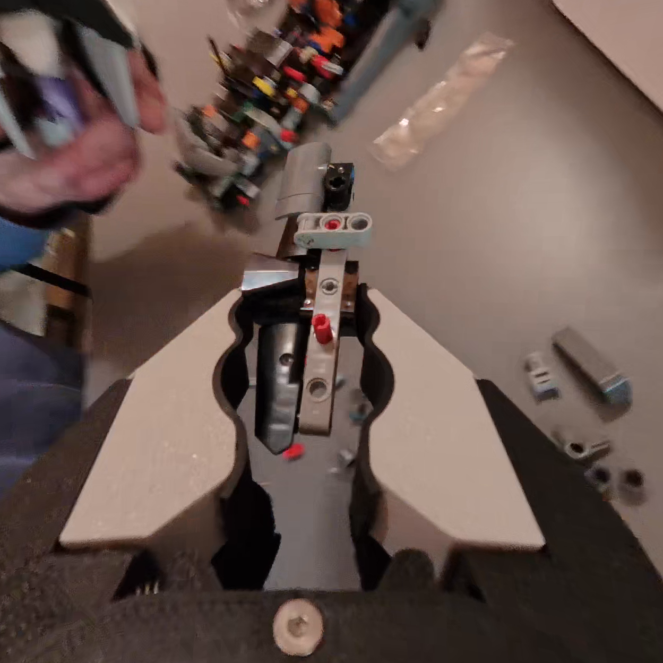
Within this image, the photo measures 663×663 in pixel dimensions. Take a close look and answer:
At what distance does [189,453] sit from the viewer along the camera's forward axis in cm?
7.4

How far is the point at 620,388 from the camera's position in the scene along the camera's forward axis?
0.159 meters

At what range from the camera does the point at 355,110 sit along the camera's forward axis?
0.921 feet

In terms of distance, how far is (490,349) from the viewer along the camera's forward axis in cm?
19.5

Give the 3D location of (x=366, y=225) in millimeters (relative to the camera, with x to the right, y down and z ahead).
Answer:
(10, -32, 129)

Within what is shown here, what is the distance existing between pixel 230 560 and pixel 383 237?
0.610 feet

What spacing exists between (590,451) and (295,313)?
0.394ft

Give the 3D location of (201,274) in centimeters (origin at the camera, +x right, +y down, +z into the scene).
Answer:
(-9.6, -4.2, 30.5)

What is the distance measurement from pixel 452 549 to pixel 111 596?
0.155ft

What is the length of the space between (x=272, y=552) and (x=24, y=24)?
0.287 metres

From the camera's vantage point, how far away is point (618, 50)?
0.675 ft

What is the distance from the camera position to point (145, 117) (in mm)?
212

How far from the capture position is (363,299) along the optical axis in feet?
0.411

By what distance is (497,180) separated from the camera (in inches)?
8.58

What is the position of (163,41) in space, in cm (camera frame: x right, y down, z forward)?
(-18.5, -31.7, 45.5)

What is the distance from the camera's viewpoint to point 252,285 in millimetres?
123
